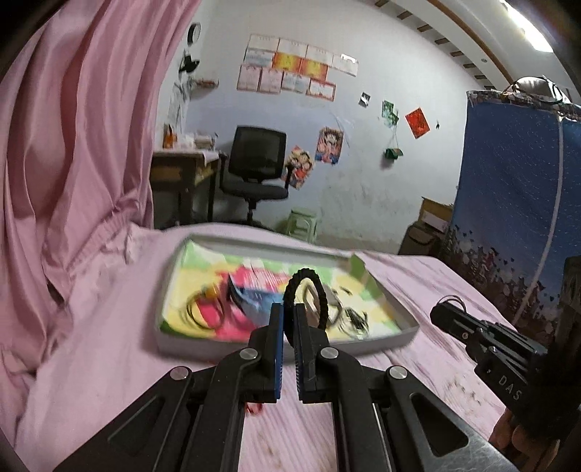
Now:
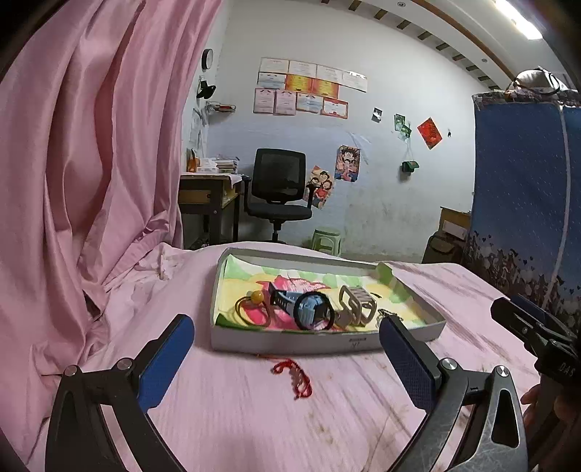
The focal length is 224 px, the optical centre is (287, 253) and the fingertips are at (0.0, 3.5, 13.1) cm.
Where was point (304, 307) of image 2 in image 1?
[259, 308]
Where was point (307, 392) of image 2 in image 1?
[256, 408]
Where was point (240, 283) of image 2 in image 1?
[197, 273]
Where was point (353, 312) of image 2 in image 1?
[317, 313]
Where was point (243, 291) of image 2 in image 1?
[198, 284]
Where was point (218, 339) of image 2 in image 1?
[163, 344]
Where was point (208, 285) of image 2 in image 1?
[161, 278]
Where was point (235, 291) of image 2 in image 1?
[191, 284]
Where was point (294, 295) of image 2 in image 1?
[252, 291]
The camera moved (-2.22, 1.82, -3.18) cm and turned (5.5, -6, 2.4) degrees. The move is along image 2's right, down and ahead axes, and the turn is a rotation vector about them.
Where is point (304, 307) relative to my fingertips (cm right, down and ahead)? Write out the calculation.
In image 1: (259, 308)
Lens distortion: small
Without the rotation = (259, 308) rotated by (-5.5, 6, -2.4) degrees = (285, 332)
Shift in y = 332 - 307 = 25 px
Pixels from centre = 332 - 253 = 79 px
Depth = (focal length * move down - pixels from centre * move ahead) / shift = (224 * 1.82 - 79 * (-3.18)) / 25 = (407.68 - (-251.22)) / 25 = 658.9 / 25 = 26.4 cm
Right of the camera ~ 2.0 cm
Down from the camera ~ 6.6 cm
From the fingertips = (right, down, depth) - fingertips = (2.0, 6.6, 26.4) - (0.0, 3.5, 13.1) = (2.0, 3.1, 13.3) cm
Would closing now pinch that exact spot? no
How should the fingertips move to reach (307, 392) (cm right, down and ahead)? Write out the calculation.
In image 1: (256, 408)
Lens distortion: too large to triangulate
Depth by eye ~ 17.3 cm
Right of the camera ~ 1.8 cm
Down from the camera ~ 12.6 cm
From the fingertips = (right, down, depth) - fingertips = (1.8, 12.6, 17.3) - (0.0, 3.5, 13.1) = (1.8, 9.1, 4.2) cm
Would closing now pinch that exact spot? no
